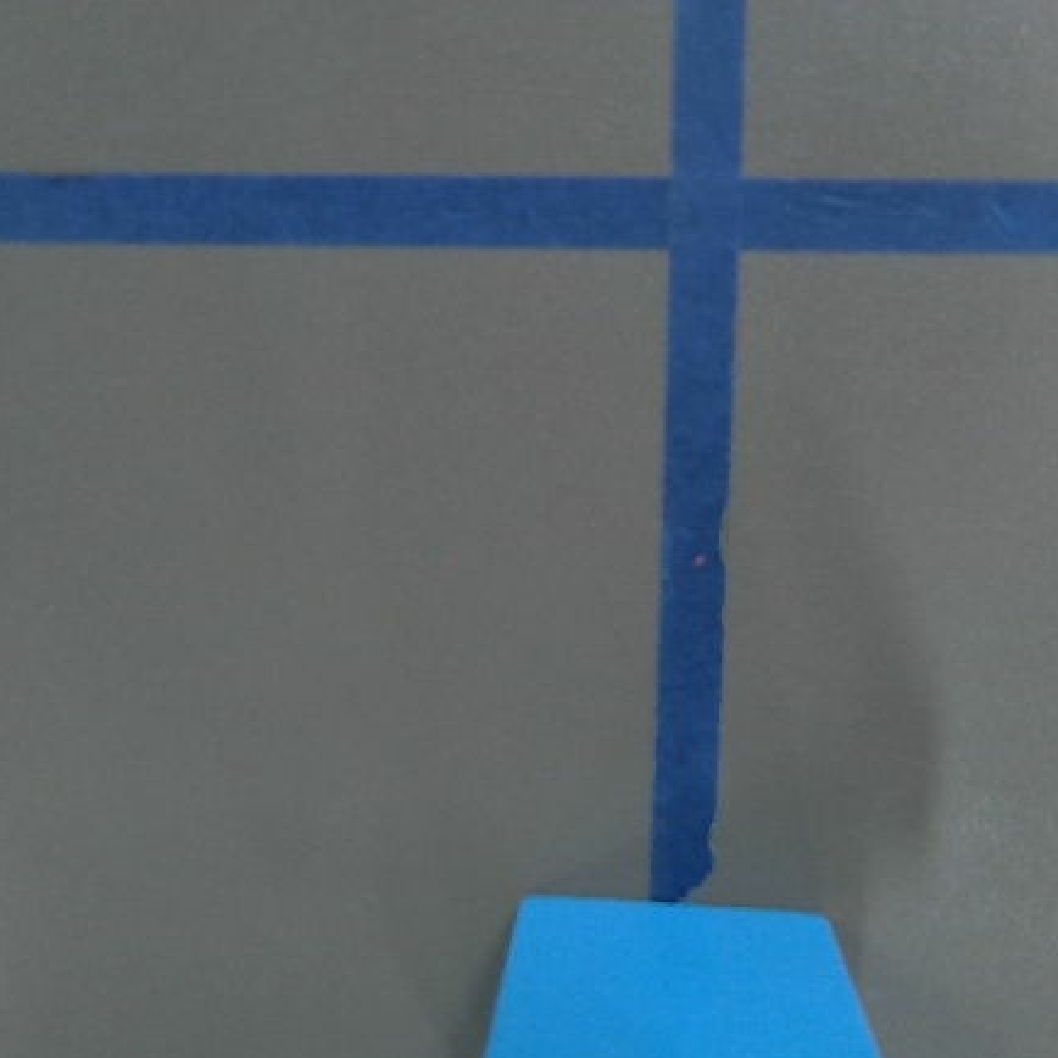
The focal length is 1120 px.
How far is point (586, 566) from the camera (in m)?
0.17
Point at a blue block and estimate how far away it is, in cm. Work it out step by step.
Position in the image: (669, 1037)
Endpoints: (493, 1033), (871, 1033)
Size in pixels = 871 - 493 = 378 px
Actual size ~ 4.7 cm
Depth = focal length * actual size / size in pixels = 1120 * 4.7 / 378 = 13.9 cm
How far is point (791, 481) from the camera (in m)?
0.17
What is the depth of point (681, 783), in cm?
17.7
